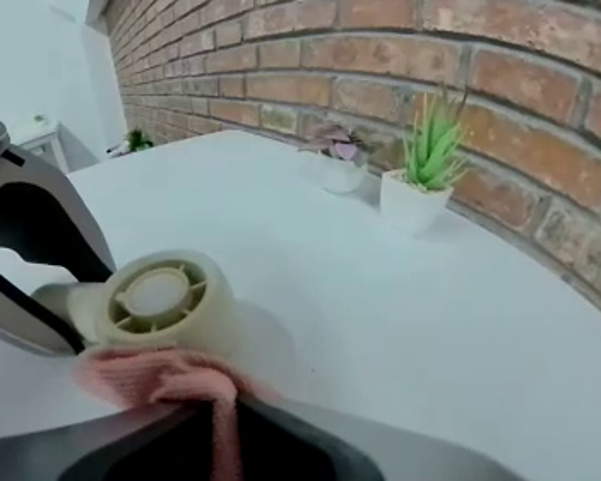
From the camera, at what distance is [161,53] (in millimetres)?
746

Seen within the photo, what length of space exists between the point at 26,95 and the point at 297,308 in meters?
2.415

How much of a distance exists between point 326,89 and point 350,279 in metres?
0.319

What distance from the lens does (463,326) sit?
17.1 cm

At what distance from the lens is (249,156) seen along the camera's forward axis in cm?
41.6

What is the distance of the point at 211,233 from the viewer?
0.228 metres

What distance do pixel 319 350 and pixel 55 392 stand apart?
0.518 feet

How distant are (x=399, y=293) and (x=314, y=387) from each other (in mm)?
99

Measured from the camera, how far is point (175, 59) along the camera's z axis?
0.687 metres

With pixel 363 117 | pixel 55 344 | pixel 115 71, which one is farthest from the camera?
pixel 115 71

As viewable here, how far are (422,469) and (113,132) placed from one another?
2.387 meters

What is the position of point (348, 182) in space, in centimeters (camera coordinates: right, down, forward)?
(5.4, -6.4, 29.5)

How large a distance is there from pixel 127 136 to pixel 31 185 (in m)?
1.460

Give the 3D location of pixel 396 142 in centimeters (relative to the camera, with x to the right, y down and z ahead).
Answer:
(12.8, -12.6, 33.9)

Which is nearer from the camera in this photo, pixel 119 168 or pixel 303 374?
pixel 303 374

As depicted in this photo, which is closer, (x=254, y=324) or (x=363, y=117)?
(x=254, y=324)

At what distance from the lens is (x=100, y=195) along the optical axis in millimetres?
283

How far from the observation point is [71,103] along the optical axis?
1.336 meters

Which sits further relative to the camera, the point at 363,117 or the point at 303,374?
the point at 363,117

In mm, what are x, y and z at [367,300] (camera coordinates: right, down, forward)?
(47, 41, 181)

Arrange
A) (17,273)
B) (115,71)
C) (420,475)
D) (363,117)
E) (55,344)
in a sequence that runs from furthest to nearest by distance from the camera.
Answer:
(115,71), (363,117), (17,273), (420,475), (55,344)

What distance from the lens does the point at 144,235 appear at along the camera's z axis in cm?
21.7

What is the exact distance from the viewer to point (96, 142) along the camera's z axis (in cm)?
159.5
